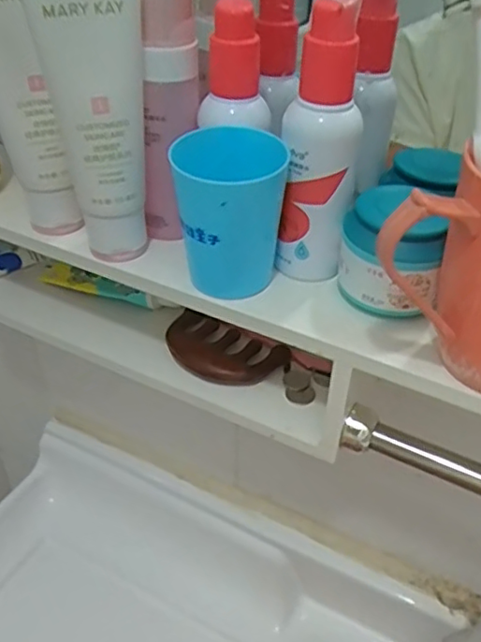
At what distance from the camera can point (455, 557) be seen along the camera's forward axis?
525 mm

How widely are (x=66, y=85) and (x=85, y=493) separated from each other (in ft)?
1.53

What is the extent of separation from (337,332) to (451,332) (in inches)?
2.63

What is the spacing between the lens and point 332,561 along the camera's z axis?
58.7 cm

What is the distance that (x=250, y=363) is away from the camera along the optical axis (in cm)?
43.0

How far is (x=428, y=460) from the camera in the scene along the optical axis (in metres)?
0.36

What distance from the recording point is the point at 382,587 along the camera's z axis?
570 millimetres

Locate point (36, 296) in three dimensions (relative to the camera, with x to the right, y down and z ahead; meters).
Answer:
(-0.171, -0.021, 0.514)

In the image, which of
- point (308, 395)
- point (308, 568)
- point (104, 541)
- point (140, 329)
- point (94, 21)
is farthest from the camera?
point (104, 541)

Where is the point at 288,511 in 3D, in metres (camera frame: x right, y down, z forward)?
(0.048, 0.189, 0.602)

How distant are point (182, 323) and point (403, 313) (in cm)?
18.5

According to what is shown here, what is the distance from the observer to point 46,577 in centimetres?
64.1

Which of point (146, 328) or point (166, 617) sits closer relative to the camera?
point (146, 328)

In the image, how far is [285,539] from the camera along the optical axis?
1.970ft

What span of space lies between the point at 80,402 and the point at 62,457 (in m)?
0.07

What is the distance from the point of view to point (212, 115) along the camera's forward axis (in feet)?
1.18

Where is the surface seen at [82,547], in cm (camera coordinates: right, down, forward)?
(-16.9, 24.2, 65.6)

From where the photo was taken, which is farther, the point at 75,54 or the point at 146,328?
the point at 146,328

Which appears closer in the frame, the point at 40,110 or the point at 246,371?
the point at 40,110

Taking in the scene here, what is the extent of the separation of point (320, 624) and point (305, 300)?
0.39 meters

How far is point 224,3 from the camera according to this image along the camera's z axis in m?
0.32

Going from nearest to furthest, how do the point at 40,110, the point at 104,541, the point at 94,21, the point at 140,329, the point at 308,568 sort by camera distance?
the point at 94,21 → the point at 40,110 → the point at 140,329 → the point at 308,568 → the point at 104,541

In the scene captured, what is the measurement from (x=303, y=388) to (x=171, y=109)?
199mm
